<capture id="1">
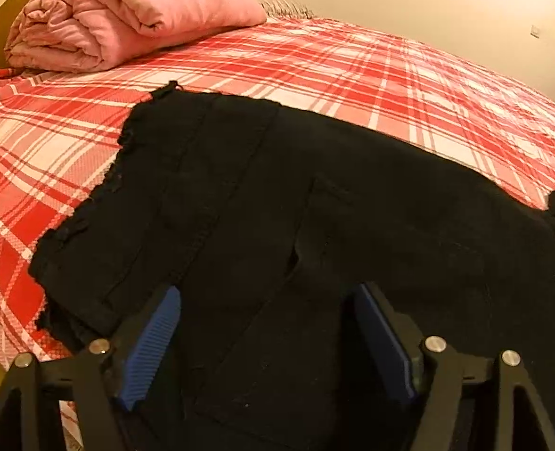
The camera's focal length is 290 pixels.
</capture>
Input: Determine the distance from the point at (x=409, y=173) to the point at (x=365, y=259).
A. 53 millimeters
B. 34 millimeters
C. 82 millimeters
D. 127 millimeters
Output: A
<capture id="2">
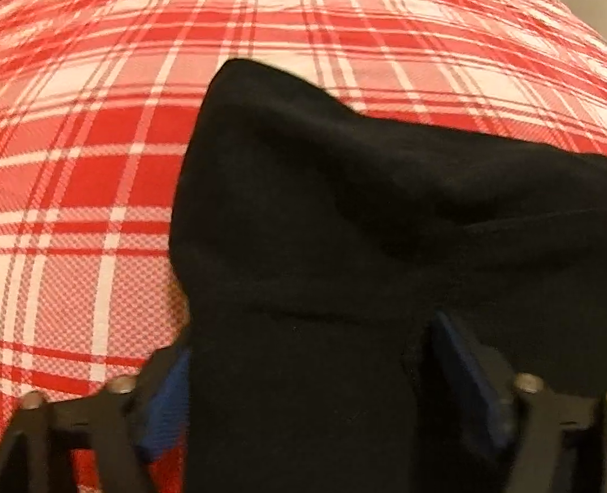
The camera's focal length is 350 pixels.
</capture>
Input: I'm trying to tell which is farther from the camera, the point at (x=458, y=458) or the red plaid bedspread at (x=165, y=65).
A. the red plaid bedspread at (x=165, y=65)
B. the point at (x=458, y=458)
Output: A
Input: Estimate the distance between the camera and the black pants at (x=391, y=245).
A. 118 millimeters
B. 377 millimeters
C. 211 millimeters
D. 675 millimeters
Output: A
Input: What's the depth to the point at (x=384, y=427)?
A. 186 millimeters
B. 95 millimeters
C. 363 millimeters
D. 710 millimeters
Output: B
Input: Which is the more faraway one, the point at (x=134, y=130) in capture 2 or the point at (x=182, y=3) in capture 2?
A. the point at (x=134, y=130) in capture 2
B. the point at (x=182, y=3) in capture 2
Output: B
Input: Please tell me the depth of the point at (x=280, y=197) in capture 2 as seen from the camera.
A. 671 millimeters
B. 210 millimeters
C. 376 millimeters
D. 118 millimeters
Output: D
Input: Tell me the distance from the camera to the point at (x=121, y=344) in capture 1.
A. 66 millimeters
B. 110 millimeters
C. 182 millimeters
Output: A
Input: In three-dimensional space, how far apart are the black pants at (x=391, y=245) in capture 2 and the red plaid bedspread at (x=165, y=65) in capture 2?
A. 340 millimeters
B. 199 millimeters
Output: B
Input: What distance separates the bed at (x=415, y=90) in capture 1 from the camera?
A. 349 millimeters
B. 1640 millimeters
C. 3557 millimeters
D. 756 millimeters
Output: A
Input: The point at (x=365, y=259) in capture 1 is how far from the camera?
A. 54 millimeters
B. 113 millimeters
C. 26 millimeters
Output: B
